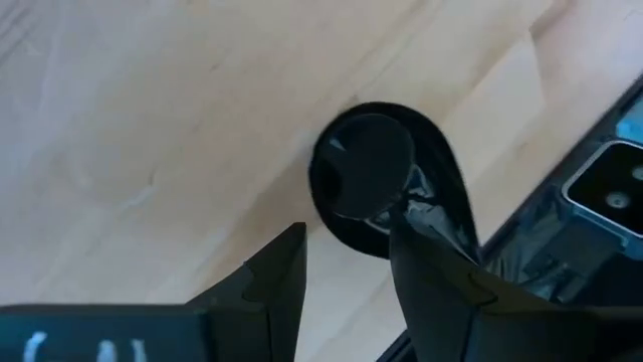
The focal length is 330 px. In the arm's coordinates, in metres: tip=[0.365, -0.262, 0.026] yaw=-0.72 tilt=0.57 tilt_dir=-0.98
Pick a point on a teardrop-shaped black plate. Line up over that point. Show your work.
Teardrop-shaped black plate: pixel (374, 172)
Spot straight below the gripper: (353, 240)
Gap right in the picture ≈ 0.005 m
Gap up in the picture ≈ 0.024 m
Picture right, in the arm's axes = (cos(yaw), sin(yaw)) = (cos(-0.72), sin(-0.72)) = (0.752, -0.659)
Picture up, in the arm's axes = (-sin(yaw), cos(yaw)) = (0.659, 0.752)
Move = gap right × picture right + gap up × picture up = 0.005 × (0.752, -0.659) + 0.024 × (0.659, 0.752) = (0.020, 0.015) m
Target = tip + move = (0.365, -0.262) + (0.020, 0.015) = (0.385, -0.247) m
Length of the move = √(0.020² + 0.015²) = 0.025 m
Lined up to begin with (within 0.02 m)? 0.025 ≥ 0.02, so no
